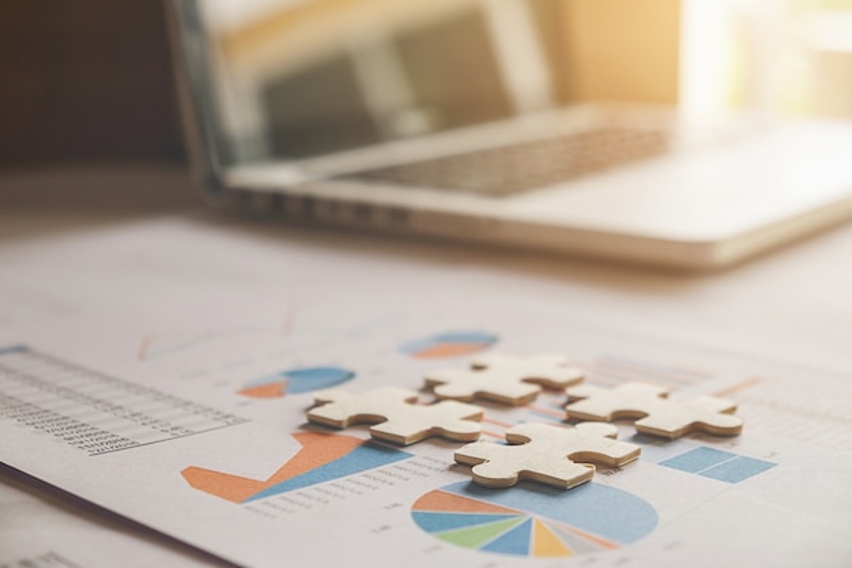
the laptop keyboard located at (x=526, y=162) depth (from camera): 1097 millimeters
